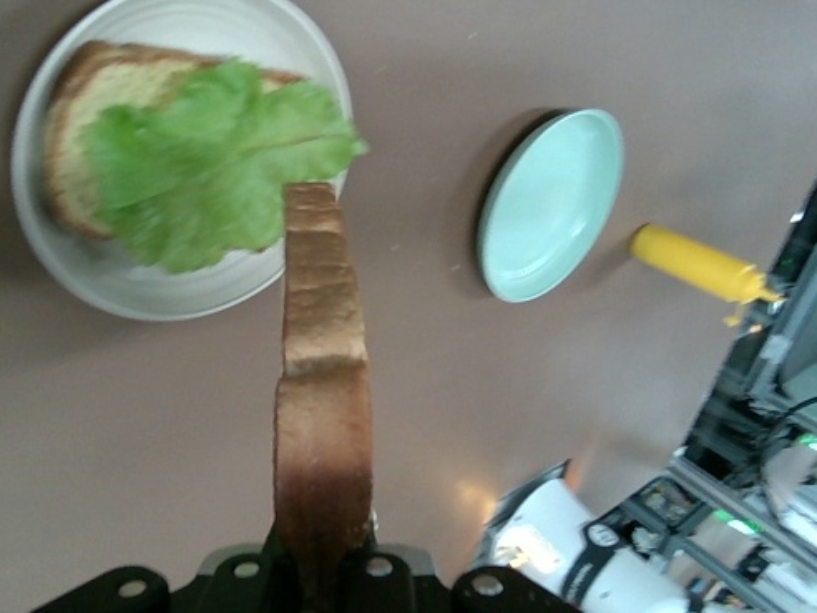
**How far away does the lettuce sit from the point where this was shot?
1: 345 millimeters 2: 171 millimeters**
1

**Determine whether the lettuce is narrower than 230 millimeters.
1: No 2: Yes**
2

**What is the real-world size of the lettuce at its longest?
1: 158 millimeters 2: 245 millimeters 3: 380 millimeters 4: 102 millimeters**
1

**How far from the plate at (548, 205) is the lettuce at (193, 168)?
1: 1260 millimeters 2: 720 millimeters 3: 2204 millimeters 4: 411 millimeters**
4

